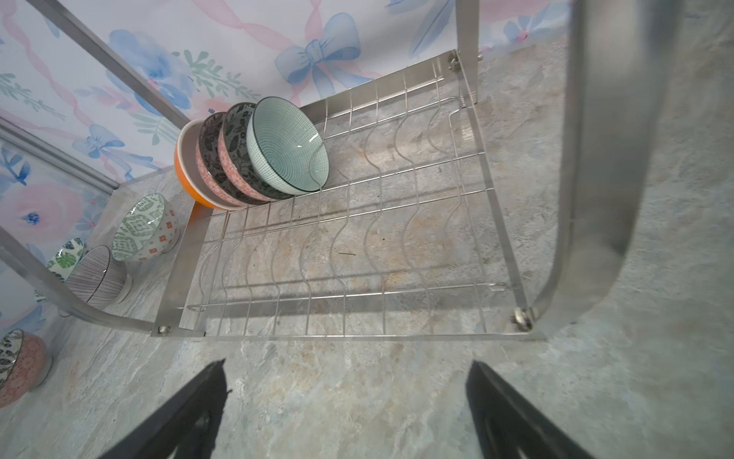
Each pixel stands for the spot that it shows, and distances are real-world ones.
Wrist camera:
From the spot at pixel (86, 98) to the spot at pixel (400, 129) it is 0.603 m.
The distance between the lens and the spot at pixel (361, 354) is 0.257 m.
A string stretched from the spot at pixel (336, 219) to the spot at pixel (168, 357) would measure 0.293 m.
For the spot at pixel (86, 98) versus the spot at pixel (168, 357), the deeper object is the spot at pixel (86, 98).
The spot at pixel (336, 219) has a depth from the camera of 0.341 m.
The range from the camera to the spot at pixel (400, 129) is 0.364 m.
